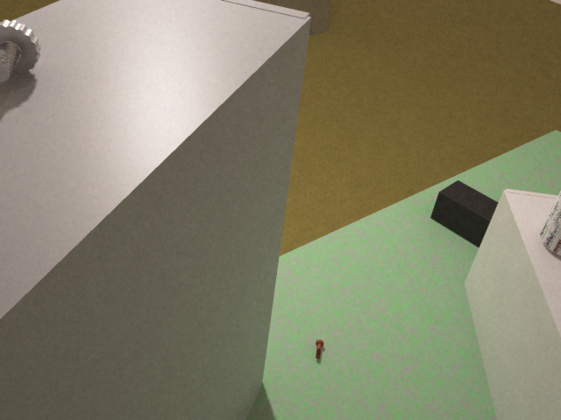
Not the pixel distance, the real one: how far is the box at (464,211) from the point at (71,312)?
Roughly 882 millimeters.
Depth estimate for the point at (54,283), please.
Roughly 211 millimeters.
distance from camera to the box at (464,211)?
Roughly 1008 millimeters.
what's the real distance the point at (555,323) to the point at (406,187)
Roughly 1890 millimeters.
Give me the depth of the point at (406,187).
Roughly 2481 millimeters.
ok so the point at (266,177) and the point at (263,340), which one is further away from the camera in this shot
The point at (263,340).
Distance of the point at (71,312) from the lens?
Roughly 228 millimeters.
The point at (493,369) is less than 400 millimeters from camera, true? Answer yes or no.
No.
